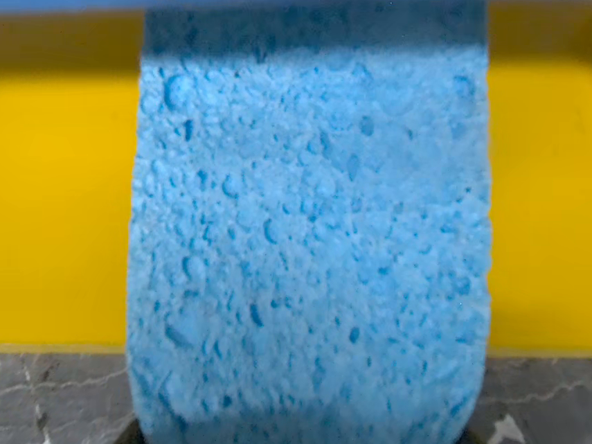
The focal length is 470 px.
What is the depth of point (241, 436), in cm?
7.5
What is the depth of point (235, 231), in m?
0.08
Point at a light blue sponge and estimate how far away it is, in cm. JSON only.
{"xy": [310, 225], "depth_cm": 7.8}
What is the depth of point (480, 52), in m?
0.08
